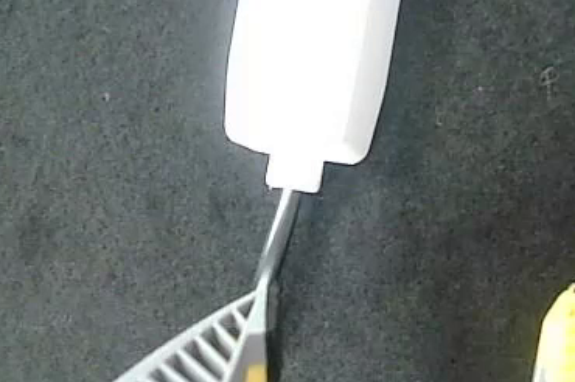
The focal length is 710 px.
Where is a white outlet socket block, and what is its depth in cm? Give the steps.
Position in the image: (316, 30)
Edge pixels: (233, 32), (391, 58)
Apparent span = sqrt((391 - 233)^2 + (58 - 32)^2) = 160 px
Actual span ≈ 3.4 cm
Distance = focal length * actual span / apparent span = 710 * 3.4 / 160 = 15.1 cm
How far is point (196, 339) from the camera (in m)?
0.11
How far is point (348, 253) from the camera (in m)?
0.15
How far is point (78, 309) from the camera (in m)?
0.18
